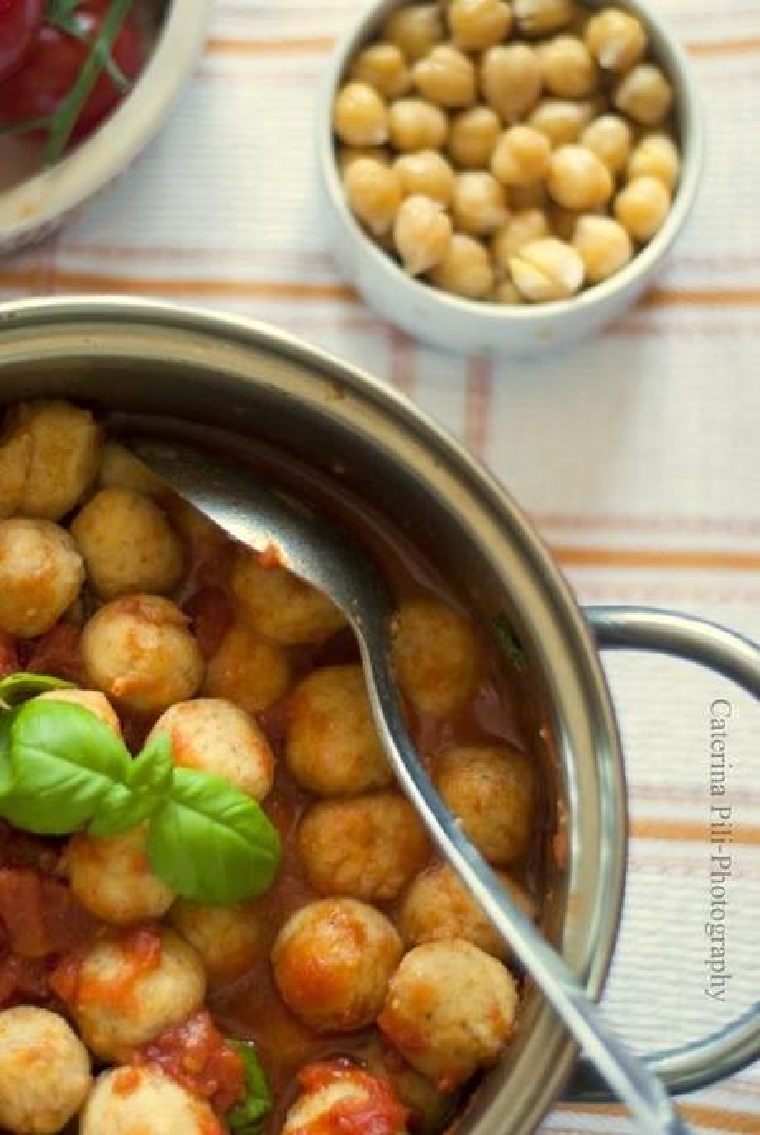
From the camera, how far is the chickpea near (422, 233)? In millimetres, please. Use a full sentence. From the viewpoint of this photo, the chickpea near (422, 233) is 464 millimetres away.
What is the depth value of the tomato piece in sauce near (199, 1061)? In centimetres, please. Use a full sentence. The tomato piece in sauce near (199, 1061) lies at roughly 40.5 centimetres from the camera.
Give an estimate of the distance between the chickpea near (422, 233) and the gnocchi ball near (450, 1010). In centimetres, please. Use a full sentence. A straight line from the chickpea near (422, 233) to the gnocchi ball near (450, 1010) would be 14.5 centimetres long.
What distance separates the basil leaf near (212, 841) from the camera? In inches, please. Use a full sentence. From where the picture was taken, the basil leaf near (212, 841) is about 15.7 inches away.
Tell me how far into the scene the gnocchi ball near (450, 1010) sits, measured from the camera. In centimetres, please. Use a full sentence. Along the camera's viewing axis, the gnocchi ball near (450, 1010) is 40.3 centimetres out.
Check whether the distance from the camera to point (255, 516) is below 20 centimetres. No
